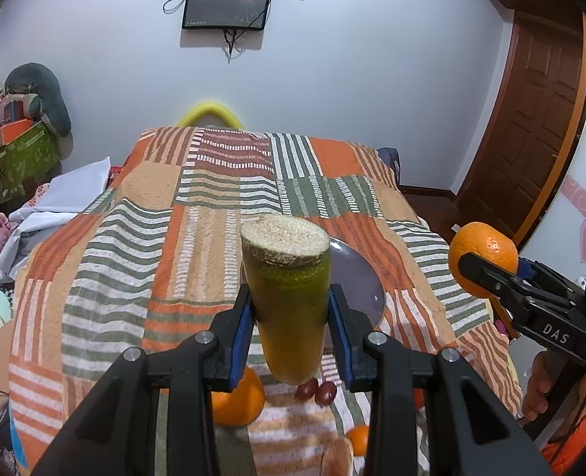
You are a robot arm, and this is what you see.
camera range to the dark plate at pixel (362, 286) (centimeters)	33.2
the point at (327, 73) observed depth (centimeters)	112.1
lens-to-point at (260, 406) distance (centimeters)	18.1
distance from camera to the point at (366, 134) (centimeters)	144.1
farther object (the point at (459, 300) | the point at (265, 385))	point at (459, 300)
